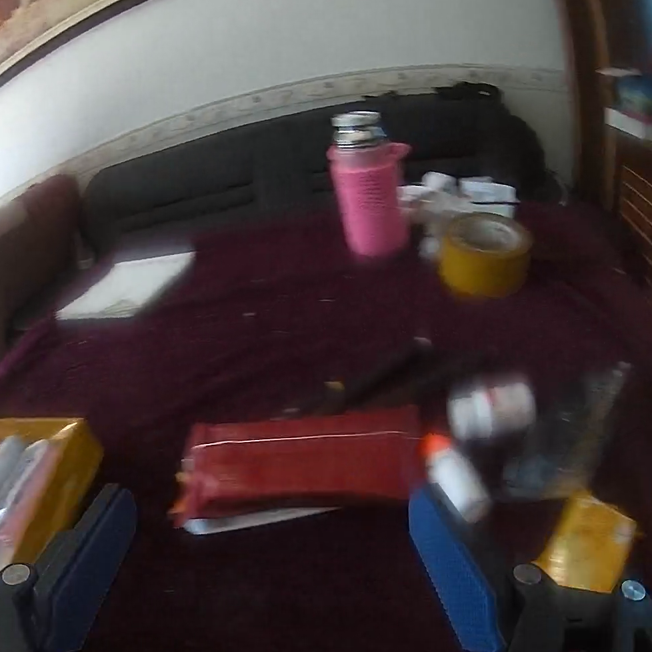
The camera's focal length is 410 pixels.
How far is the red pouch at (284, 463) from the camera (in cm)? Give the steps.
Physical span ≈ 15.6 cm
Endpoints: (184, 476), (417, 448)
Span in pixels = √((417 - 184)² + (476 - 448)²) = 235 px
Distance = focal length × physical span / span in pixels = 410 × 15.6 / 235 = 27.2 cm
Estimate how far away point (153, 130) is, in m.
1.467
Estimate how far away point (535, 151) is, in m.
1.054
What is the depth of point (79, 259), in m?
1.577
